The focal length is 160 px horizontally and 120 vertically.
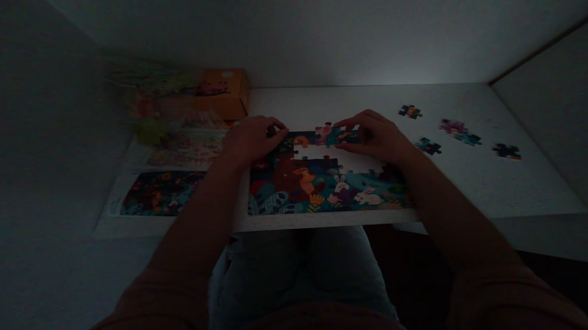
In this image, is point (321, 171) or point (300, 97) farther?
point (300, 97)

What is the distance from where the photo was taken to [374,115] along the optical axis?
0.282 m

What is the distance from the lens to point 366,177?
0.317m

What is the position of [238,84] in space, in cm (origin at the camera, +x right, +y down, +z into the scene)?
(-11.6, -22.3, 35.2)

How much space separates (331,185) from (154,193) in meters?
0.332

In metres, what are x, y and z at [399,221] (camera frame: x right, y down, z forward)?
(0.191, 0.134, 0.282)

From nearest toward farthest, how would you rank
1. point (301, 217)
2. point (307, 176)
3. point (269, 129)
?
point (301, 217)
point (307, 176)
point (269, 129)

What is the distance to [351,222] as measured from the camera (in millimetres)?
283

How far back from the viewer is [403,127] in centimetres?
37.0

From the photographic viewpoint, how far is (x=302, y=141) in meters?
0.357

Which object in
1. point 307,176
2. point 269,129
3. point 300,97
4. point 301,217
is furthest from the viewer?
point 300,97

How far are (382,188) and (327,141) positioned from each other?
16.1cm

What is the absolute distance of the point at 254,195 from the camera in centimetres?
30.6

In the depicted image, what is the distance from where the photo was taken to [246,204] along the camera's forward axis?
29.7 cm

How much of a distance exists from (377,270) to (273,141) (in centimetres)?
48.5

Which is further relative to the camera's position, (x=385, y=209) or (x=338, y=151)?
(x=338, y=151)

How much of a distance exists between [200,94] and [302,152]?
254 mm

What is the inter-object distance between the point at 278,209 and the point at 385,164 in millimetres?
244

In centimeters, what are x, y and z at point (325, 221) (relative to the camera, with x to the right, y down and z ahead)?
(5.6, 13.4, 28.3)

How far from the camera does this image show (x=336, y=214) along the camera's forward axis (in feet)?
0.945

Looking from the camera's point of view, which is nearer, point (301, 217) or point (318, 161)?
point (301, 217)

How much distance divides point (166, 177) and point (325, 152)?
0.322m

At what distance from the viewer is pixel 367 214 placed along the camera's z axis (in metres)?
0.287
